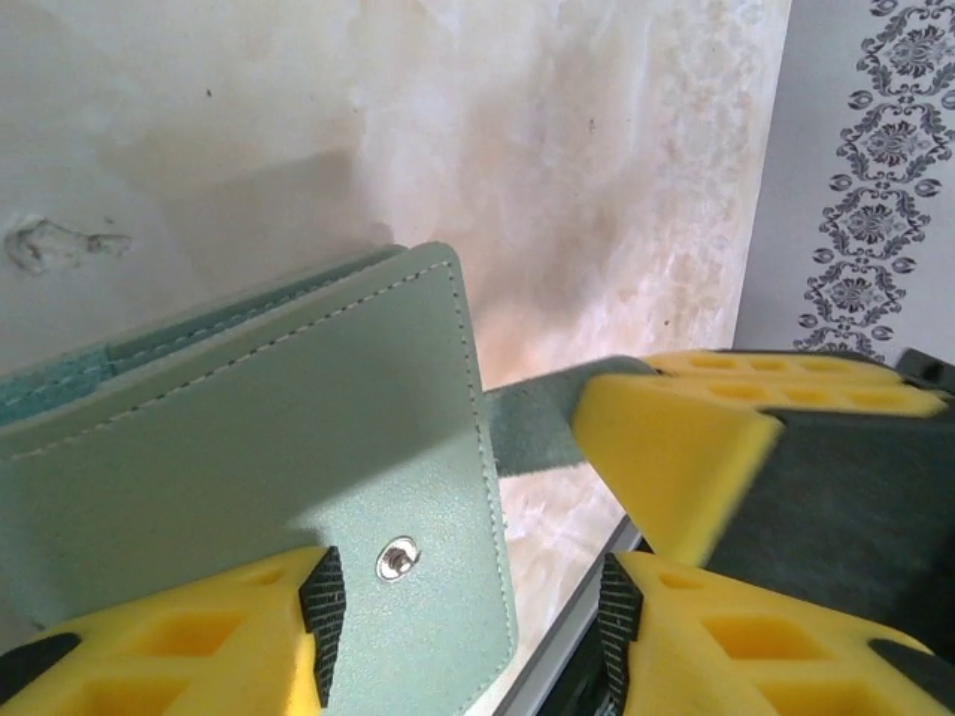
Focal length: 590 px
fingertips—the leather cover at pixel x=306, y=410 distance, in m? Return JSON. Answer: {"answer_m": 0.038}
